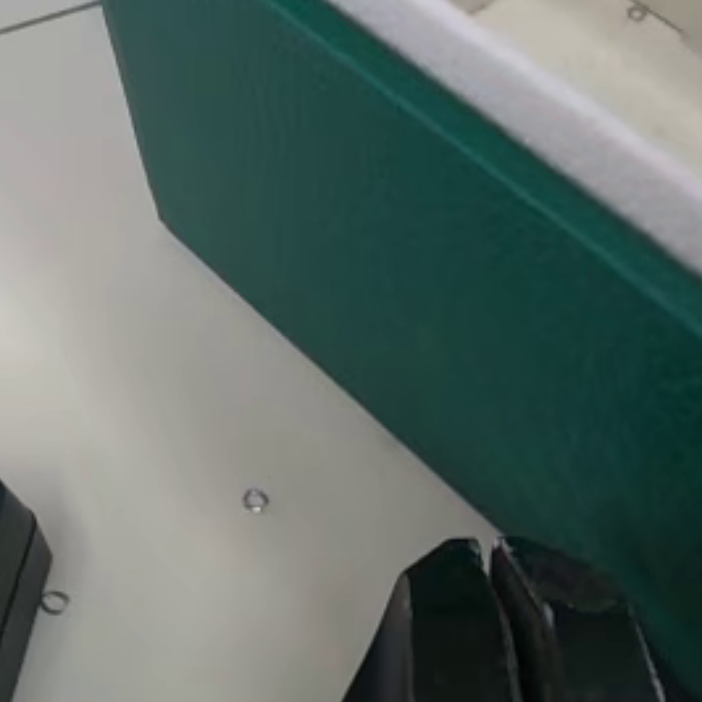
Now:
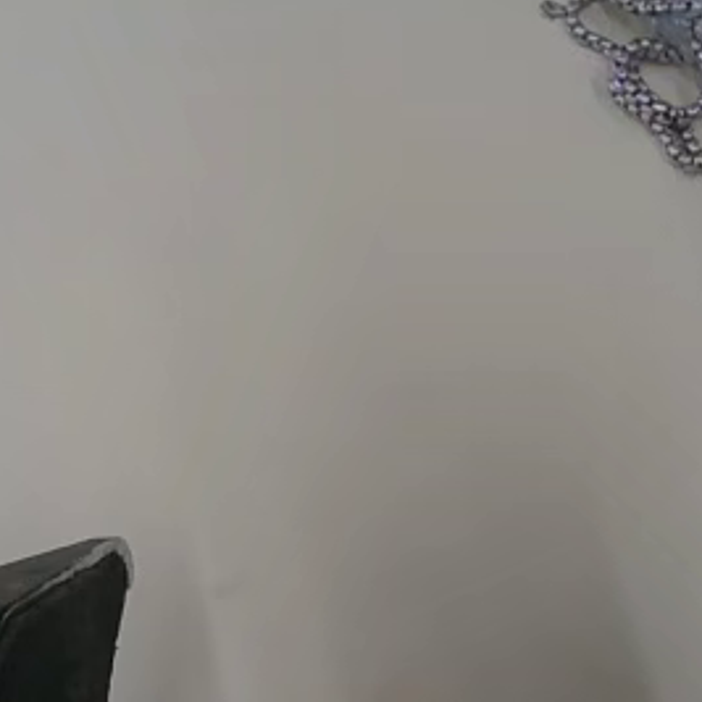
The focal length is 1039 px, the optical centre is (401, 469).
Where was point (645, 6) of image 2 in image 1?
out of view
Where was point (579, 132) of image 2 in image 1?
out of view
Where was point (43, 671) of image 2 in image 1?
on the gripper
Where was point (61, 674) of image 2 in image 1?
on the gripper
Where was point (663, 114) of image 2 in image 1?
out of view
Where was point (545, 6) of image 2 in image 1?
out of view
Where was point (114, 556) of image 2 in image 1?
on the gripper
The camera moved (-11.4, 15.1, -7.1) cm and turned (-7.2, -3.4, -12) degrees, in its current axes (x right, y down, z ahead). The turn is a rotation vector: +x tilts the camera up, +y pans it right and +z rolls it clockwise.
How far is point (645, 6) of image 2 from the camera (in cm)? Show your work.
In image 1: out of view, so can't triangulate
Depth ≈ 16.6 cm
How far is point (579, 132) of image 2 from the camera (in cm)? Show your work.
In image 1: out of view, so can't triangulate
Depth ≈ 16.1 cm
